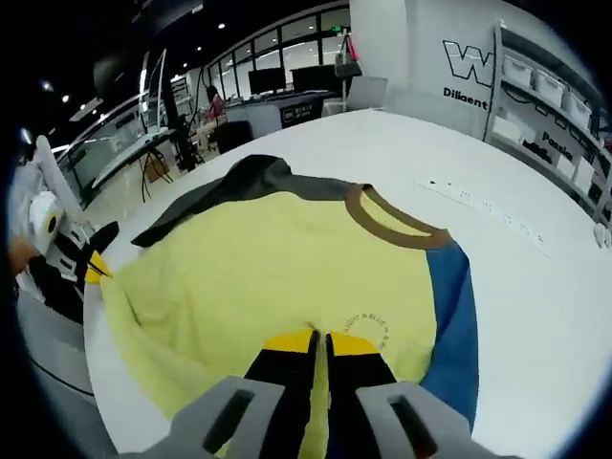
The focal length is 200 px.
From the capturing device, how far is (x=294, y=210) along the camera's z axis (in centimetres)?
23.9

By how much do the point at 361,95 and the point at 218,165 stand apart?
6.473ft

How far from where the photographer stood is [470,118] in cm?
57.6

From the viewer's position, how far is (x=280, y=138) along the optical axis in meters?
0.497

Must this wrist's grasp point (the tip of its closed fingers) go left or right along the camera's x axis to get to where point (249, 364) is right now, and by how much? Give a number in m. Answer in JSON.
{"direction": "left", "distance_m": 0.062}

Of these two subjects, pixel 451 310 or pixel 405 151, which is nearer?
pixel 451 310

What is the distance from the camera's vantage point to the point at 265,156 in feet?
1.016

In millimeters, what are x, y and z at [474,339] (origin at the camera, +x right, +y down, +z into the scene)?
(128, 81, 111)

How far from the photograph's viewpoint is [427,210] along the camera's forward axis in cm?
23.6

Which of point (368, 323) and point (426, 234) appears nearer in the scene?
point (368, 323)

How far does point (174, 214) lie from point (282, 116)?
6.201 feet

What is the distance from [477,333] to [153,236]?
409mm

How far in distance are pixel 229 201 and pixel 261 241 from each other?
109 mm

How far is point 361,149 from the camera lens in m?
0.393

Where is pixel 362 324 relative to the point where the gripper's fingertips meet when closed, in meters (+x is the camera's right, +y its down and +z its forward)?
(0.022, 0.008, 0.012)

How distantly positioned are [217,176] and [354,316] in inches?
14.57

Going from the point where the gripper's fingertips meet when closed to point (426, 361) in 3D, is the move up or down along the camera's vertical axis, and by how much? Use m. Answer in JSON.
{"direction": "down", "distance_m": 0.033}

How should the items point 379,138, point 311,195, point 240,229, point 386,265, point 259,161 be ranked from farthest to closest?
point 379,138 > point 259,161 > point 311,195 > point 240,229 > point 386,265

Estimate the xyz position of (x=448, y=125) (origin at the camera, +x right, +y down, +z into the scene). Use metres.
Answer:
(0.591, -0.518, 0.665)

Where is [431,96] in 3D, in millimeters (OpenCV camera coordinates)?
(531, -670, 648)

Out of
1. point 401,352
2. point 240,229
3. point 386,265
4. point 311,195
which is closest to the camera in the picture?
point 401,352

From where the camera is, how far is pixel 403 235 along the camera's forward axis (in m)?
0.202

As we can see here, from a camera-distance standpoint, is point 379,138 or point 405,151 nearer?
point 405,151

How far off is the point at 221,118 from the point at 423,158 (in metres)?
3.104

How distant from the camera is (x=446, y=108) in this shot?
2.079 ft

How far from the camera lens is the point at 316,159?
14.33 inches

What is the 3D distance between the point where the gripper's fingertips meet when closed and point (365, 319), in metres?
0.029
